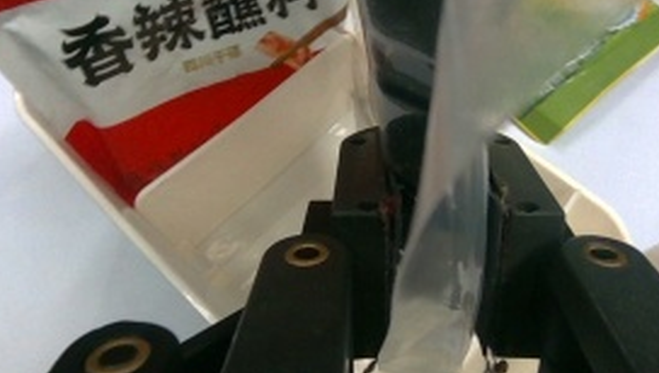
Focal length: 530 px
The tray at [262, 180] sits 27.9 cm from the camera.
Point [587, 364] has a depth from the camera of 6.5 cm.
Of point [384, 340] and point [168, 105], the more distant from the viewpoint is point [168, 105].
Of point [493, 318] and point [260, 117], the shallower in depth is point [493, 318].
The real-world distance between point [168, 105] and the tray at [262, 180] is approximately 6.4 cm.
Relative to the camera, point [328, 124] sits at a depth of 29.6 cm.
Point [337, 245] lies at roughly 7.6 cm from the camera.
